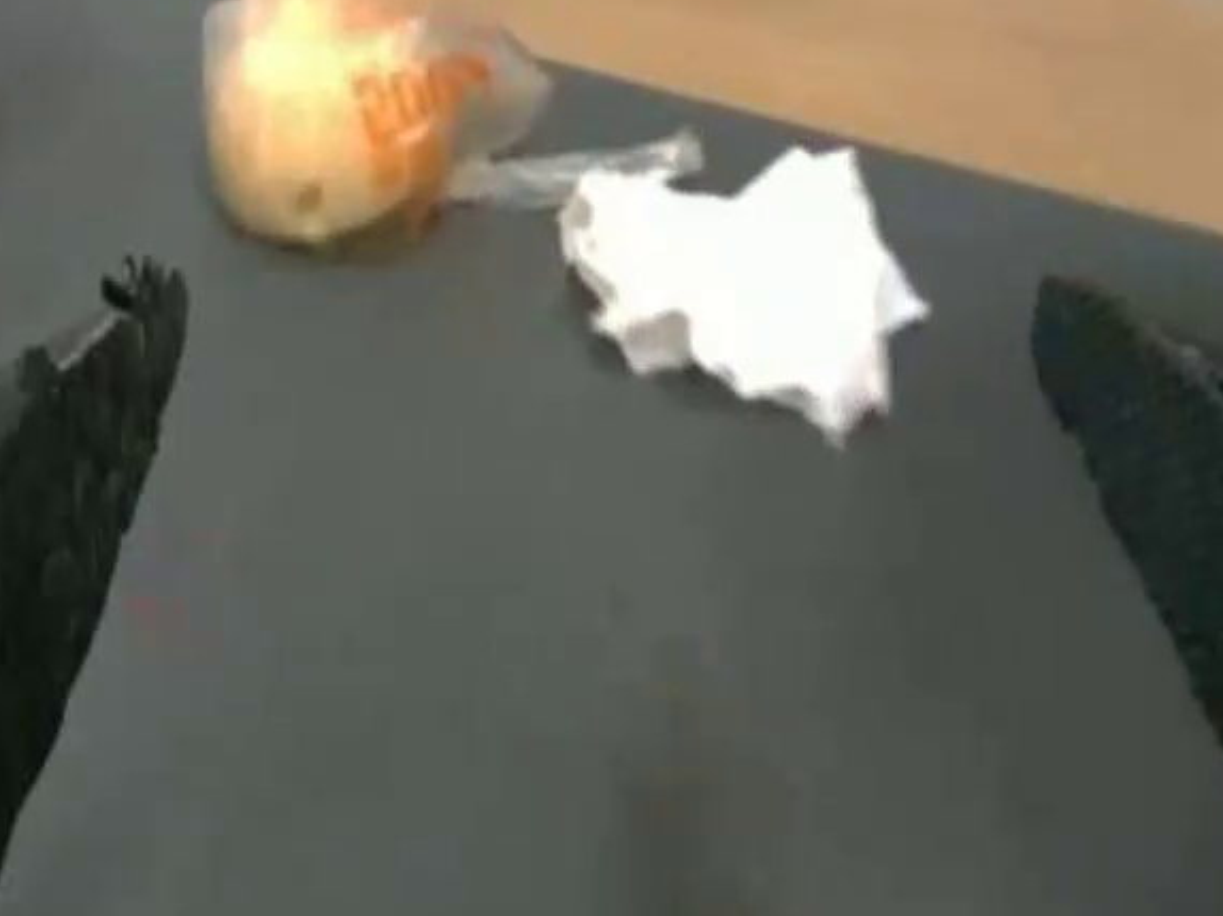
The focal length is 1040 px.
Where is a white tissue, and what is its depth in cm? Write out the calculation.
Pixel: (776, 288)
Edge pixels: (596, 321), (909, 285)
Span in pixels = √((909 − 596)² + (321 − 285)²) = 315 px
Actual span ≈ 9.6 cm
Depth = focal length × actual span ÷ span in pixels = 1040 × 9.6 ÷ 315 = 31.7 cm
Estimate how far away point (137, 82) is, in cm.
41.5
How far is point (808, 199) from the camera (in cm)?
30.8
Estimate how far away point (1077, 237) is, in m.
0.358
